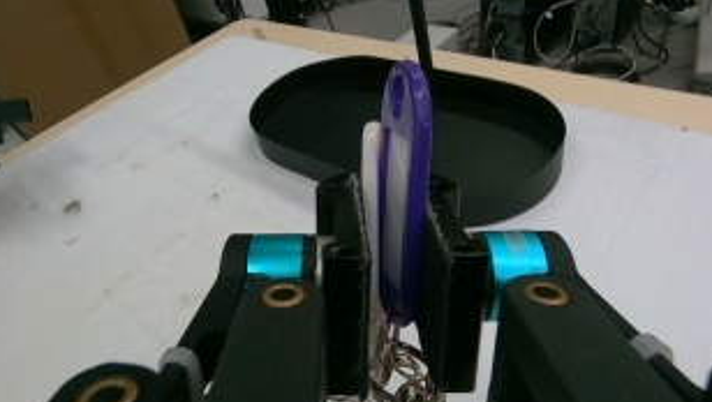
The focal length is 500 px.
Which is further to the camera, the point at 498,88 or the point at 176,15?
the point at 176,15

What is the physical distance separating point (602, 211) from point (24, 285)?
45.1 cm

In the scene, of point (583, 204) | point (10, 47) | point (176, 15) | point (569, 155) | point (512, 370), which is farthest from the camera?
point (176, 15)

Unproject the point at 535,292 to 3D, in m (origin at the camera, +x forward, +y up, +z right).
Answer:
(0.072, -0.013, 0.025)

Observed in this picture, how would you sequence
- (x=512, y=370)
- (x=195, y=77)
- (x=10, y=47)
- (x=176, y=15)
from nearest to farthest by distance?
1. (x=512, y=370)
2. (x=195, y=77)
3. (x=10, y=47)
4. (x=176, y=15)

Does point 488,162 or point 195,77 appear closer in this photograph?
point 488,162

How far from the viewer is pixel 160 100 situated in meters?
0.621

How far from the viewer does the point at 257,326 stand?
0.207ft

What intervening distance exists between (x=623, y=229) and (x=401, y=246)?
29.1cm

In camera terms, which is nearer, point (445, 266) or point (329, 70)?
point (445, 266)

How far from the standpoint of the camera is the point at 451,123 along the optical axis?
0.453 meters

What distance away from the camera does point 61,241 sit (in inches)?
17.30

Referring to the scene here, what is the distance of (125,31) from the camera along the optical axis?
6.181 feet

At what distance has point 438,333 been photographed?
84 millimetres

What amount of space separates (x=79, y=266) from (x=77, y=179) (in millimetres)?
149

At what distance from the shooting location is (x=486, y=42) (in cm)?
173.3

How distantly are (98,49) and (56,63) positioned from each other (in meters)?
0.157

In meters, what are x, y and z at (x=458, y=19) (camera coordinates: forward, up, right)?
(2.147, 0.772, 0.434)

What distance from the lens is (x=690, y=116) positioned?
16.91 inches

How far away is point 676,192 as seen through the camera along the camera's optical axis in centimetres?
34.7

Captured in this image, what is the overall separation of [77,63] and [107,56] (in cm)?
11.3

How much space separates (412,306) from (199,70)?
25.31 inches

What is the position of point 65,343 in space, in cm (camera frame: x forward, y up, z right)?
(34.9, -10.2, -20.8)
